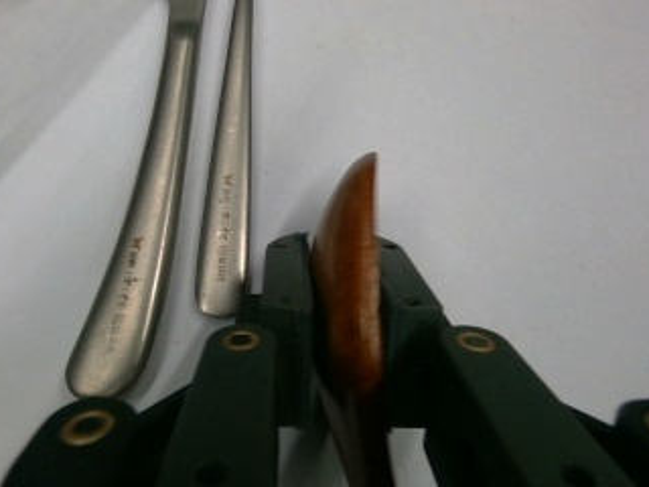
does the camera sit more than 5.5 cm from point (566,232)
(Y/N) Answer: Y
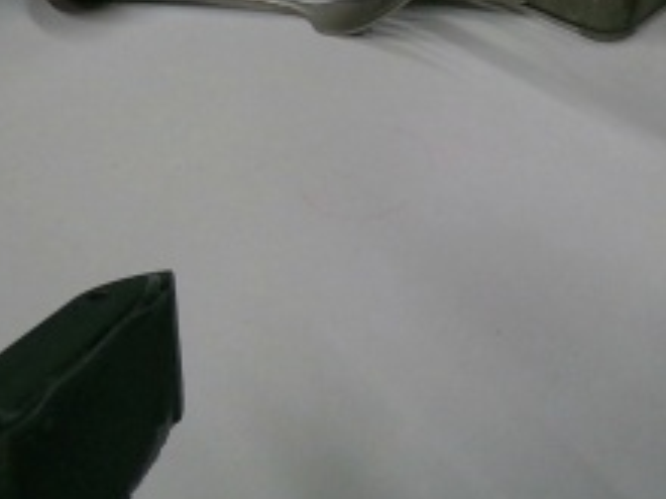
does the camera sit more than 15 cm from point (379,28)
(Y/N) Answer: Y
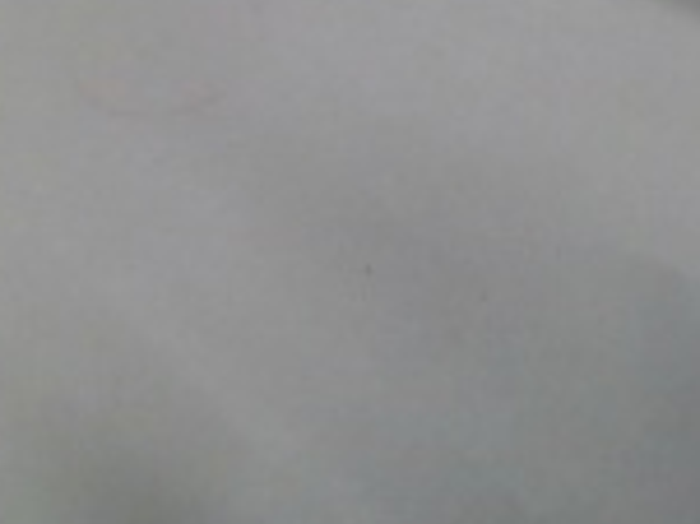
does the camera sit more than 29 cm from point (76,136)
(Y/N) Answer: N
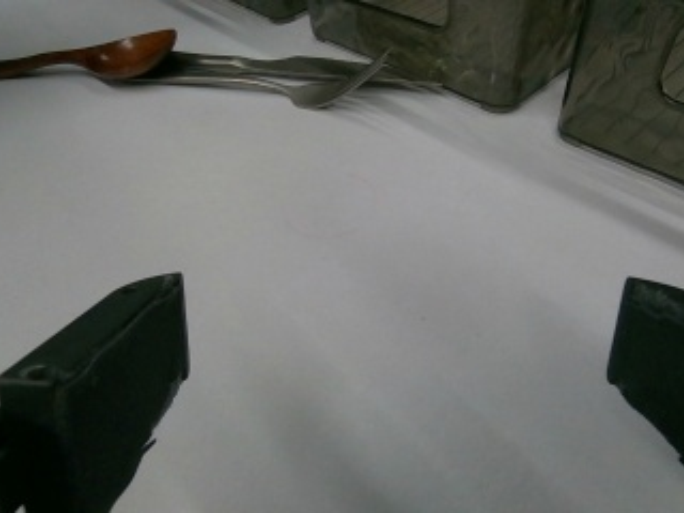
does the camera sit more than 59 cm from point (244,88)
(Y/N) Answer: N
